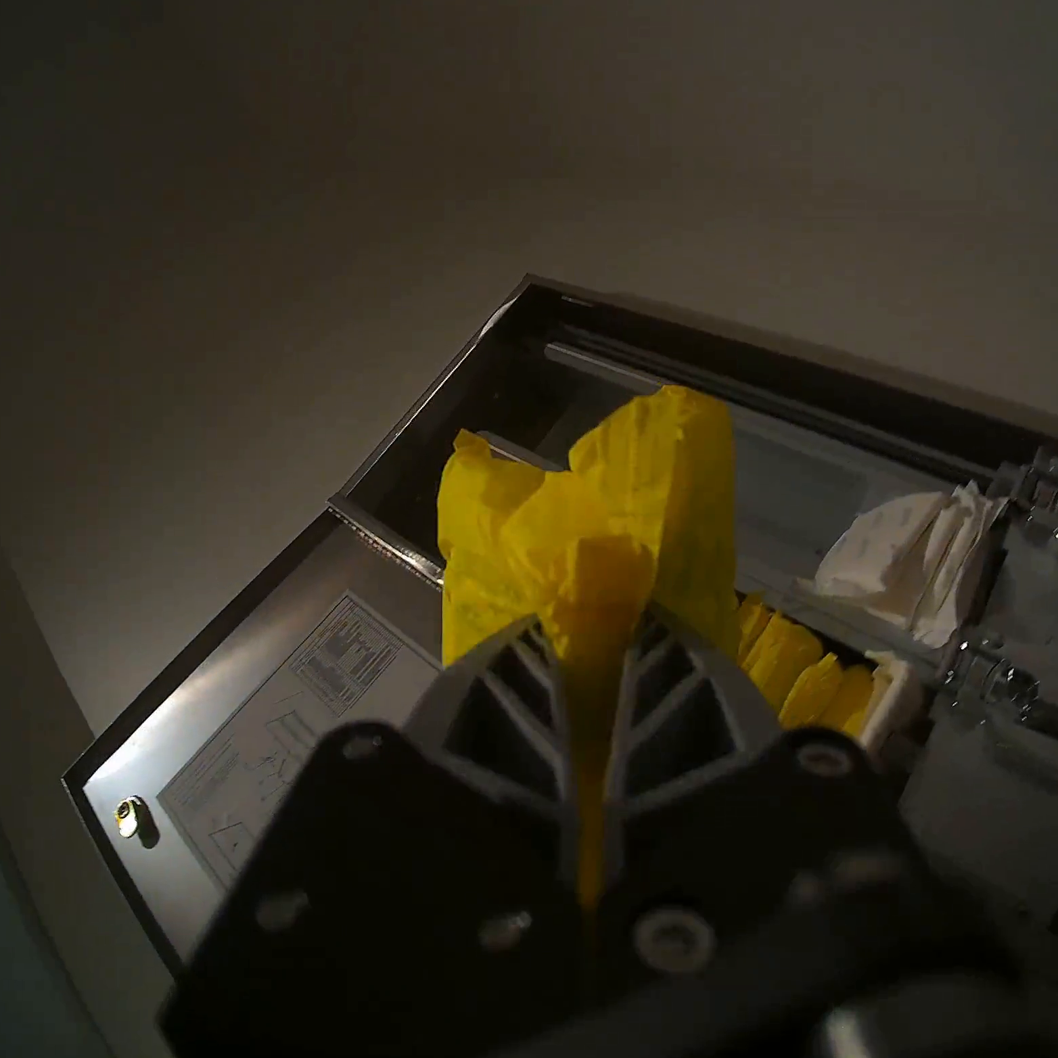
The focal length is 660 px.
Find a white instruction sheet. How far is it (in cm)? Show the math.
Pixel: (352, 669)
Edge pixels: (195, 849), (398, 630)
Size in the image = √((398 - 195)² + (849 - 630)²) = 299 px
Real size ≈ 20.3 cm
Distance from the camera = focal length × real size / size in the image = 660 × 20.3 / 299 = 44.8 cm
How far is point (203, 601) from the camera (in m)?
0.61
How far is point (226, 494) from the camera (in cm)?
68.9
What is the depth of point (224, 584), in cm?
61.4
